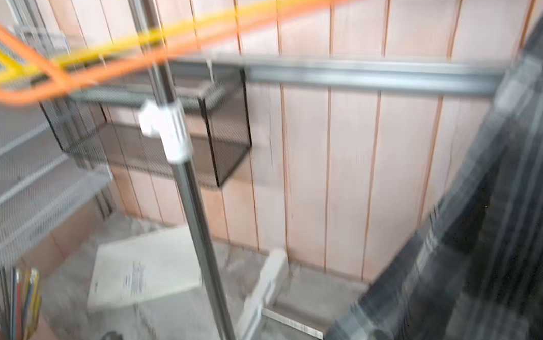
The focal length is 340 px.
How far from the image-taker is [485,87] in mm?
391

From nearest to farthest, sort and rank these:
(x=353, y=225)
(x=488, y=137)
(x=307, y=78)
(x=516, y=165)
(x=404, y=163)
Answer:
(x=516, y=165), (x=488, y=137), (x=307, y=78), (x=404, y=163), (x=353, y=225)

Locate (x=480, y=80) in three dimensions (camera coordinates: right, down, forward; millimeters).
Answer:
(230, -93, 393)

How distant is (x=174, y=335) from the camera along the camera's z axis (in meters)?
0.591

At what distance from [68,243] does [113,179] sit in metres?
0.166

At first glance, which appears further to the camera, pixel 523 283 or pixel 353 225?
pixel 353 225

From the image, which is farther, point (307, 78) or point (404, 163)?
point (404, 163)

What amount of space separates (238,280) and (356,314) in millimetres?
253

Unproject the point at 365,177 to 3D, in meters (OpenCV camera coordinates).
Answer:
(0.148, 0.010, 0.561)

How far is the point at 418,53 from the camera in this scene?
43.7 centimetres

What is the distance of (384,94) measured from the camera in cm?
48.6

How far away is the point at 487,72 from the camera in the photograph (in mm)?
401

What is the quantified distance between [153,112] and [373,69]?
0.285 m

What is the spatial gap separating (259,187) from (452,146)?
0.336m

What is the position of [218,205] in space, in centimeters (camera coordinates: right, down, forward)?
(-12.0, 7.1, 74.8)

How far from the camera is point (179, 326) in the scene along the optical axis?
604mm

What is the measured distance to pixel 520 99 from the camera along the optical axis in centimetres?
26.0

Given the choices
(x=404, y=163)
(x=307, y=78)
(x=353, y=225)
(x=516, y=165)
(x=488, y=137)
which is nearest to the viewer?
(x=516, y=165)

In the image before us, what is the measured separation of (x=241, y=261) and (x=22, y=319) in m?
0.377

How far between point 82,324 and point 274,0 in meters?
0.622

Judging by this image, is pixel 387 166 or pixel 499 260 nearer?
pixel 499 260

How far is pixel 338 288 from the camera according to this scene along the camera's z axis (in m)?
0.642

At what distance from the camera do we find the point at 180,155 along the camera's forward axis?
323 mm
